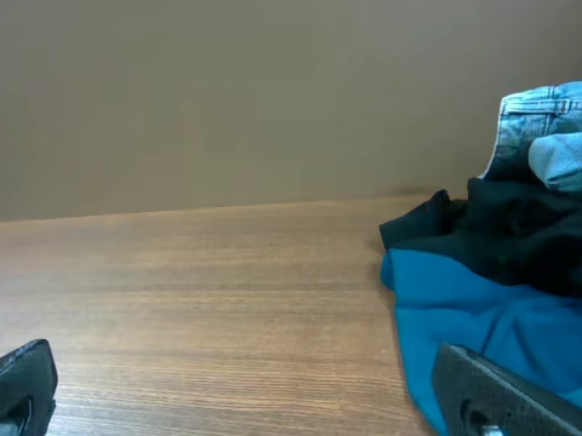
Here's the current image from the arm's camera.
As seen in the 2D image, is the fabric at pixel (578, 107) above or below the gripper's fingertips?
above

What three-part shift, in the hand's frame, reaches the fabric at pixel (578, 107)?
0.281m to the right / 0.018m up / 0.277m forward

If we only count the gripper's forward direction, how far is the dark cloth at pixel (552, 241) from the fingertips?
roughly 0.187m

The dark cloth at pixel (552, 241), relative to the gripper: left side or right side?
right

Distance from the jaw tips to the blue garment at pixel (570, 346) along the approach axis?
roughly 0.137m

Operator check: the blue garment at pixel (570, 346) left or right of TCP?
right

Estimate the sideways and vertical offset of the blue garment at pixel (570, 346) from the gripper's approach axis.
0.219m to the right / 0.123m down

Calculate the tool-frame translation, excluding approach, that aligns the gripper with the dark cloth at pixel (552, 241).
0.222m to the right / 0.067m down

